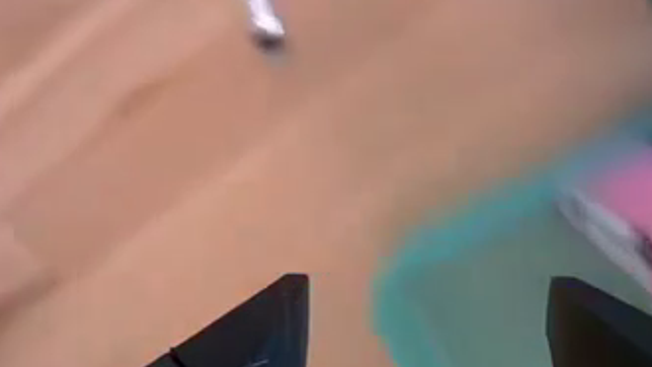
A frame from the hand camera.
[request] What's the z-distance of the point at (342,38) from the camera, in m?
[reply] I'd say 0.300 meters.
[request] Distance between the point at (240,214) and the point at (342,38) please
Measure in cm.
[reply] approx 9.9 centimeters
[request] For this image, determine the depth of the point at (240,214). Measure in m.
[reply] 0.320 meters, roughly.
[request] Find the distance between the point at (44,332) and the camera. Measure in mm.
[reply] Roughly 340 millimeters.
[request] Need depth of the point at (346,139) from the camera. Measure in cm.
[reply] It's 30.9 centimeters away.
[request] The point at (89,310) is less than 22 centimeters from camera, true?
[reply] no
